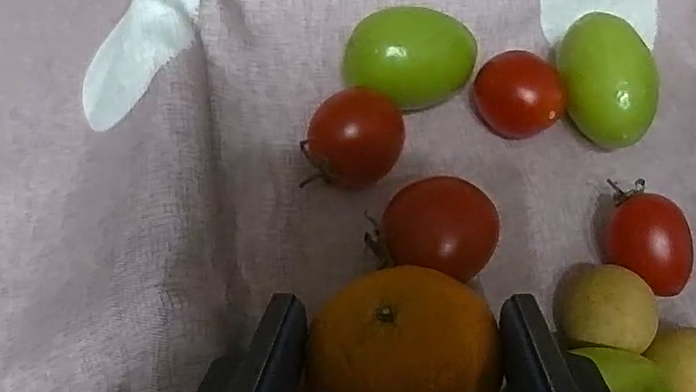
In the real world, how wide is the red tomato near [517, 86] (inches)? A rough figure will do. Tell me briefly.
1in, roughly.

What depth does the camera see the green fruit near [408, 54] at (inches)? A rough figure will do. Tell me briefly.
Somewhere near 6in.

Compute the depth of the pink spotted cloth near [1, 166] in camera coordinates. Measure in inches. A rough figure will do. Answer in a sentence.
It's 6in away.

